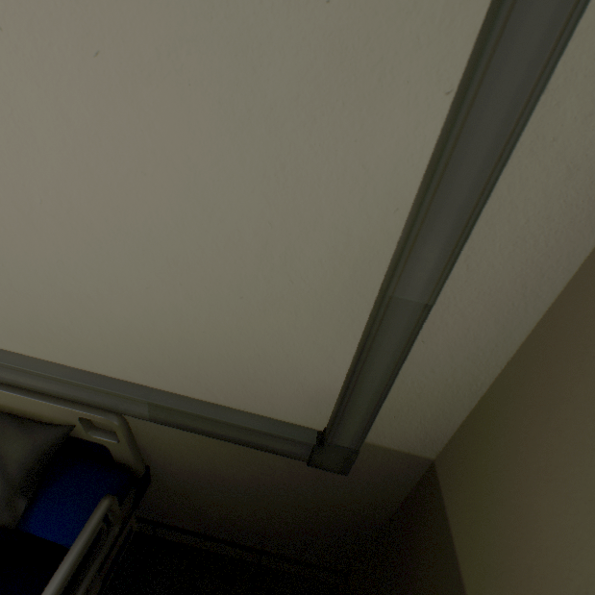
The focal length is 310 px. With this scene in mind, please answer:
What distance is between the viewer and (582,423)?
1.62 feet

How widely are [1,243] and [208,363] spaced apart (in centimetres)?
57

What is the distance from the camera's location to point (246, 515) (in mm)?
1247

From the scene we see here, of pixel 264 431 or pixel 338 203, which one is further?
pixel 264 431

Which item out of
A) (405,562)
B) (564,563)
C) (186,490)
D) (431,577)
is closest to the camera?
(564,563)

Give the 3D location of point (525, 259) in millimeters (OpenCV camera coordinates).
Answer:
(426, -72, 579)

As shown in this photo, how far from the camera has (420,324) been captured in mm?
627

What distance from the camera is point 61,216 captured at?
0.67 meters

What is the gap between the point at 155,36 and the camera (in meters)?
0.49

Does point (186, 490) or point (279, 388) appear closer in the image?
point (279, 388)

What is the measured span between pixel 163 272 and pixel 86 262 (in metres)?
0.20

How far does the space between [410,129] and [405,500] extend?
1089mm

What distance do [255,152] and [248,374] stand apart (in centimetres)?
55

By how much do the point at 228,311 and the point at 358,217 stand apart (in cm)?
37

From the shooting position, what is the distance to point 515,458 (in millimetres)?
610

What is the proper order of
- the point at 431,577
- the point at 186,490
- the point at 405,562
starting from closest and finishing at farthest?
the point at 431,577 < the point at 405,562 < the point at 186,490

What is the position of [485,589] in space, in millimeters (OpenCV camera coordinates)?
(369, 572, 605)

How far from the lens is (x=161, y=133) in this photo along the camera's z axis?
0.56 m

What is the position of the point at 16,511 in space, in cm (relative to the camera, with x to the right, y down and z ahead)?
(-80, 61, 87)

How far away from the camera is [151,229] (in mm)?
659

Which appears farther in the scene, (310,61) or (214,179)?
(214,179)

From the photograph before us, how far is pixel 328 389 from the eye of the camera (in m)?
0.82

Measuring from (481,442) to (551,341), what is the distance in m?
0.29
